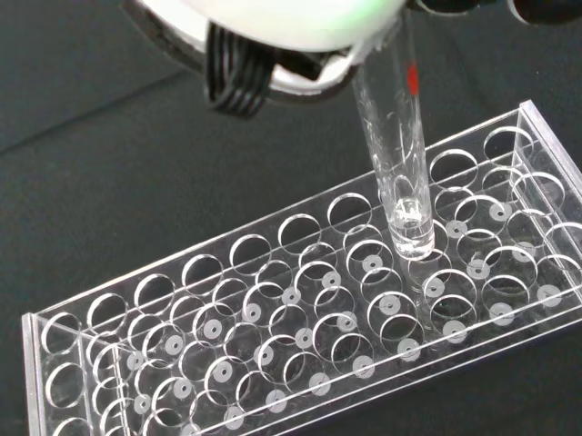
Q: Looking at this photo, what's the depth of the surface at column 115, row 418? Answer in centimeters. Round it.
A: About 28 centimeters
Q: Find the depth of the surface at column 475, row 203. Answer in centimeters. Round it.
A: About 30 centimeters
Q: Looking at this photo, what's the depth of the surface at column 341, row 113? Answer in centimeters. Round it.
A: About 35 centimeters
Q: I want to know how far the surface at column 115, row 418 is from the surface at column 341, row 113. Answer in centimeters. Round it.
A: About 22 centimeters
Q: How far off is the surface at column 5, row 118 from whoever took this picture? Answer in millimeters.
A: About 435 millimeters
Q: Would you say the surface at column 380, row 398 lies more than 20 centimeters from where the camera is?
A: Yes
